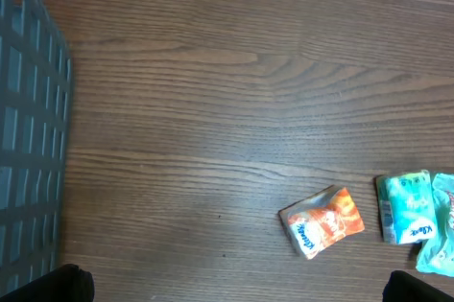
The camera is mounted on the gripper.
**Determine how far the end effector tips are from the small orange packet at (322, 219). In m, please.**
~0.239 m.

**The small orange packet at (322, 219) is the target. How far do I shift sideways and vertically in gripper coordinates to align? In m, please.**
0.089 m right, 0.109 m down.

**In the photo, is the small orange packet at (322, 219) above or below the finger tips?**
Above.

